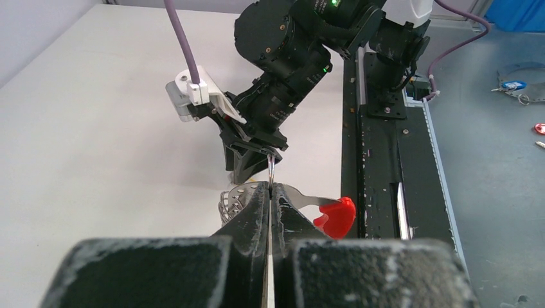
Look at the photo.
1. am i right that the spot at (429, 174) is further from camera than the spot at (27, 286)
Yes.
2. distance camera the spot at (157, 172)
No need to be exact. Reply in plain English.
45 centimeters from the camera.
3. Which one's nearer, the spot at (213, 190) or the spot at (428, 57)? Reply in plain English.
Pretty sure it's the spot at (213, 190).
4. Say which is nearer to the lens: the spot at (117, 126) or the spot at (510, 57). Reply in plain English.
It looks like the spot at (117, 126) is nearer.
